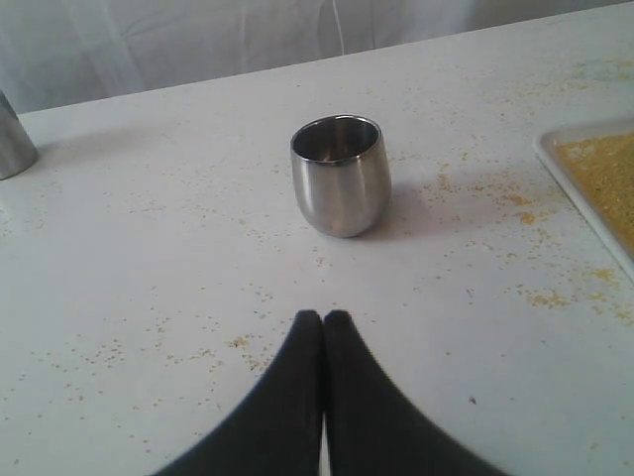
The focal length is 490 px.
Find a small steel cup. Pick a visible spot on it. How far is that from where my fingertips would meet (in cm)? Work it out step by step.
Where the fingertips would meet: at (322, 346), depth ≈ 12.0 cm
Small steel cup: at (342, 182), depth ≈ 33.2 cm
Forward = object depth − fingertip depth = 33.2 − 12.0 = 21.2 cm
Right of the fingertips ≈ 1.7 cm
Down from the fingertips ≈ -5.5 cm
Distance = √(forward² + right² + down²) = √(21.2² + 1.7² + (-5.5)²) = 22.0 cm
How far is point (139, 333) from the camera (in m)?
0.328
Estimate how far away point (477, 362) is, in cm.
27.3
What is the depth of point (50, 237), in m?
0.438
